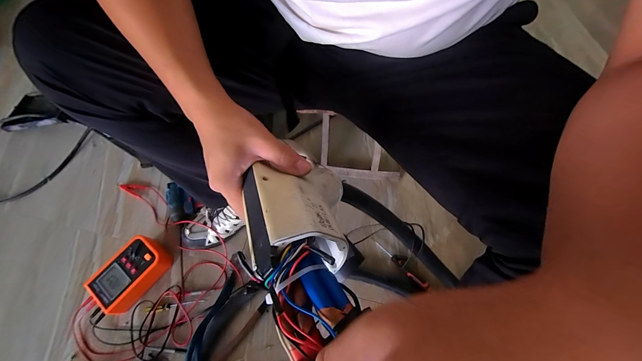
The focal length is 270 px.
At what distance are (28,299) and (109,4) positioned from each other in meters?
0.832

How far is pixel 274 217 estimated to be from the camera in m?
0.210

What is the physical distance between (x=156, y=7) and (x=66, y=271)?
2.629 ft

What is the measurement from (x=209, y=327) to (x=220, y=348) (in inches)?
2.00

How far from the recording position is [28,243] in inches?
30.19

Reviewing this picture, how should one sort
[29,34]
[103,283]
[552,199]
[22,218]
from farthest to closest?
[22,218]
[103,283]
[29,34]
[552,199]

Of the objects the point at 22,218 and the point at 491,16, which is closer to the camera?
the point at 491,16

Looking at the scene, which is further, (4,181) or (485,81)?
(4,181)

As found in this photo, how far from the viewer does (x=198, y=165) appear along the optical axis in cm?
46.5

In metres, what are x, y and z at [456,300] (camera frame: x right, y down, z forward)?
(0.054, 0.048, 0.107)

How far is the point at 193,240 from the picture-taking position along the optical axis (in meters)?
0.662

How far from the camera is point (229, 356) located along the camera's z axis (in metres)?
0.599

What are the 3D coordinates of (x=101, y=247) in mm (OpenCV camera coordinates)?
(-590, 180, 727)

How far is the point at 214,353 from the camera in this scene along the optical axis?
0.598 meters

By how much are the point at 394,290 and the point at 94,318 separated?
0.702 m

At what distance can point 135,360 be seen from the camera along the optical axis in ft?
1.988

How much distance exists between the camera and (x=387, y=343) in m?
0.099

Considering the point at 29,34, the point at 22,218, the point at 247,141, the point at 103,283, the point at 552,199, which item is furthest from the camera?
the point at 22,218

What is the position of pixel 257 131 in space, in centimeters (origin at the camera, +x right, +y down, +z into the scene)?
(-6.3, -4.9, 26.8)

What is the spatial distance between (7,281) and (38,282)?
88 mm

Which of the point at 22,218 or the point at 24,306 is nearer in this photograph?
the point at 24,306

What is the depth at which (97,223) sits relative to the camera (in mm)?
772

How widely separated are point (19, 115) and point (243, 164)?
118.4 centimetres
